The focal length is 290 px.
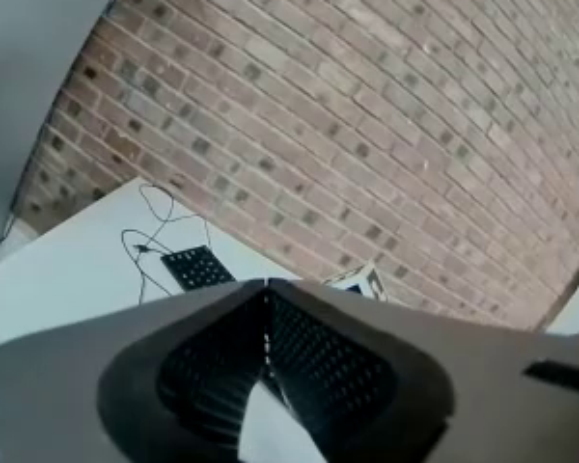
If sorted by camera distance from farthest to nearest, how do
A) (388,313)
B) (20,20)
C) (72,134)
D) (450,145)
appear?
(450,145), (72,134), (20,20), (388,313)

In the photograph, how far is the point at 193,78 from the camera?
63.3 cm

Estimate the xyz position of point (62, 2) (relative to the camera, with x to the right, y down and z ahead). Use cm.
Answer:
(-44.5, -40.6, 34.2)

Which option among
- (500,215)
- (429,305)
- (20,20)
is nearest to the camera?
(20,20)

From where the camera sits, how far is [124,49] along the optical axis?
57.3cm

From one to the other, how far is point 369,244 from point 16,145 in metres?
1.007

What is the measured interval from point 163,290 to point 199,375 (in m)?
0.463

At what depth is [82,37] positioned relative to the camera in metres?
0.470

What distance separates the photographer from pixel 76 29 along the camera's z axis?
43.5 centimetres

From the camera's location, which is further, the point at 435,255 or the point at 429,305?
the point at 429,305

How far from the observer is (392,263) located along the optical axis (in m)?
0.951

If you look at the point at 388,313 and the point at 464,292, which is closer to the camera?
the point at 388,313

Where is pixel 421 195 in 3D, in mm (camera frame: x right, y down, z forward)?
(404, -93, 856)

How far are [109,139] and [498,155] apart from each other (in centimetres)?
119.9

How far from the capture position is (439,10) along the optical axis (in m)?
0.610

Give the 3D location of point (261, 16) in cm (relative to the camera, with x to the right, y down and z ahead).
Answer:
(-6.5, -52.5, 57.9)

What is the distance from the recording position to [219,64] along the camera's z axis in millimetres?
624

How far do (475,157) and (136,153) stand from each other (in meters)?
1.018

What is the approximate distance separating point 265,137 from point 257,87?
134 mm

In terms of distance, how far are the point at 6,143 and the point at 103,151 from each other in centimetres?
25.6

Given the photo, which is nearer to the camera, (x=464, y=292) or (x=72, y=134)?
(x=72, y=134)

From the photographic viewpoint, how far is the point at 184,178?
0.750 m

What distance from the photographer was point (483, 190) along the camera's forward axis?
88.0 centimetres
